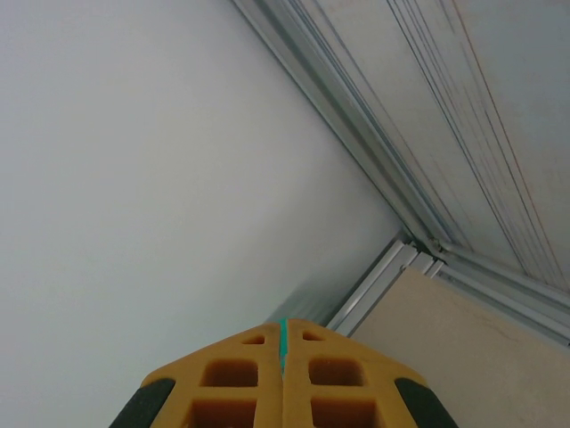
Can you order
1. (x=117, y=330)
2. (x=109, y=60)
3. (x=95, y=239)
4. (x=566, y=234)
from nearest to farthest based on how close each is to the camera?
(x=566, y=234)
(x=109, y=60)
(x=95, y=239)
(x=117, y=330)

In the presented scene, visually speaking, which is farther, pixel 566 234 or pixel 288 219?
pixel 288 219

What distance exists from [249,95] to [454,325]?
35.9 centimetres

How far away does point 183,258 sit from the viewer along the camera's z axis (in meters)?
0.43

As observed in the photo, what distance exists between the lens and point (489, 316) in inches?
15.26

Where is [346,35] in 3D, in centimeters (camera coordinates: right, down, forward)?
(5.4, -14.9, 29.6)

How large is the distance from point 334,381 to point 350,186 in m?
0.46

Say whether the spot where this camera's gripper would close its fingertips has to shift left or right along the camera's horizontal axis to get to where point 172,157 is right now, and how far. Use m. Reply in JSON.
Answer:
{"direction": "left", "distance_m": 0.124}

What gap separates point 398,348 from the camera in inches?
16.90

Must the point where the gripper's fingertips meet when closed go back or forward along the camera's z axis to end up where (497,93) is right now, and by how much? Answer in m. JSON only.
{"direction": "forward", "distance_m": 0.141}

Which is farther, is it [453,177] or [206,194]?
[206,194]

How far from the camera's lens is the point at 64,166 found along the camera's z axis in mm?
348

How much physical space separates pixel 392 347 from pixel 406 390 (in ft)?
1.36

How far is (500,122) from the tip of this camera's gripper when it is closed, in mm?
245

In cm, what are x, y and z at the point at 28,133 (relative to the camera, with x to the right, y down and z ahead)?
(-24.1, -7.4, 32.9)

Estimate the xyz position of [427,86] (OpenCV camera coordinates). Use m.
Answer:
(0.115, -0.099, 0.278)

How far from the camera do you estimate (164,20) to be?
0.35m

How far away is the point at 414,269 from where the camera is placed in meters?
0.48

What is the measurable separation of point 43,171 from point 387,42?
337 mm

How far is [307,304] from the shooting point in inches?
21.40

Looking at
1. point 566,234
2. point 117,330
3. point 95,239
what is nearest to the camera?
point 566,234

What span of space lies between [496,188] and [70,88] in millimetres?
414

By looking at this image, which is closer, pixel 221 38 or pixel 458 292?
pixel 221 38

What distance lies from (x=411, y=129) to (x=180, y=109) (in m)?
0.24

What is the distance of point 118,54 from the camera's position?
34.4 centimetres

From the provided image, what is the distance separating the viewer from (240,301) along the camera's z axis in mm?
487

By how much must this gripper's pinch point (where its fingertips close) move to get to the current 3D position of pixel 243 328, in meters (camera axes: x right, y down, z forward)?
(-0.057, 0.133, 0.408)
